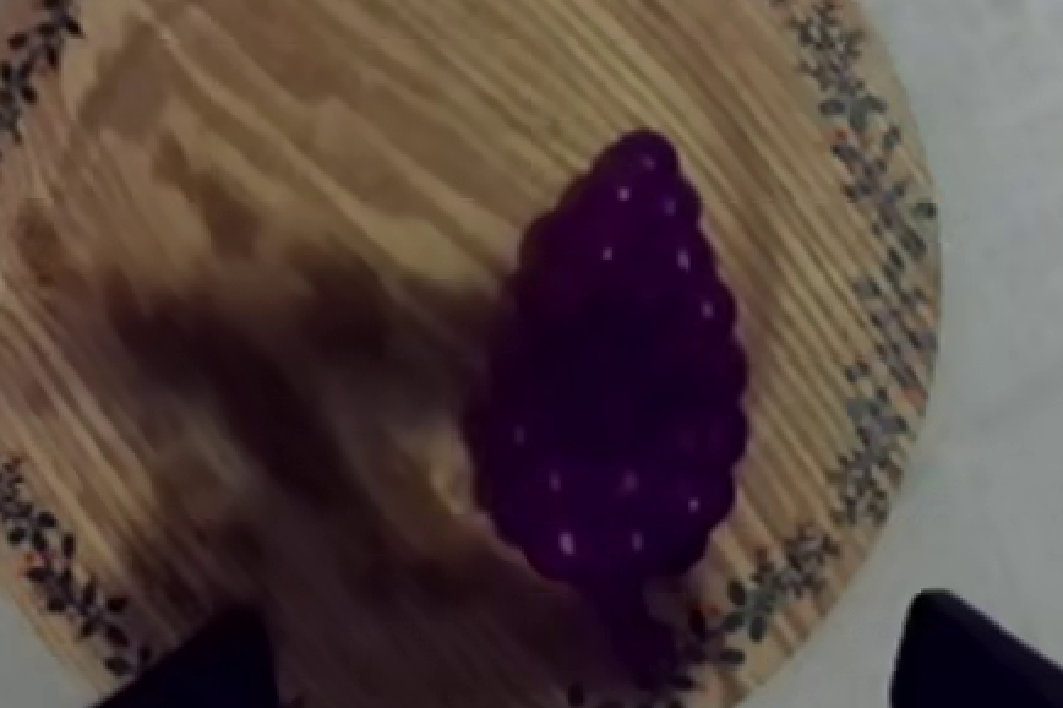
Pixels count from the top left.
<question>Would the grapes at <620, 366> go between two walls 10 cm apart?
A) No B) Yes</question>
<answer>B) Yes</answer>
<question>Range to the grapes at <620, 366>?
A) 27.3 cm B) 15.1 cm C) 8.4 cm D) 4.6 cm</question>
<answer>A) 27.3 cm</answer>
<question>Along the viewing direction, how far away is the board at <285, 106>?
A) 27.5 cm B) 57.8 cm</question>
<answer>A) 27.5 cm</answer>
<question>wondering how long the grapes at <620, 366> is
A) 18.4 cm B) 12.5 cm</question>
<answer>B) 12.5 cm</answer>
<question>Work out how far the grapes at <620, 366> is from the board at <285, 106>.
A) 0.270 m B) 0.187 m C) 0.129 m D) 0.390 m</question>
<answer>C) 0.129 m</answer>
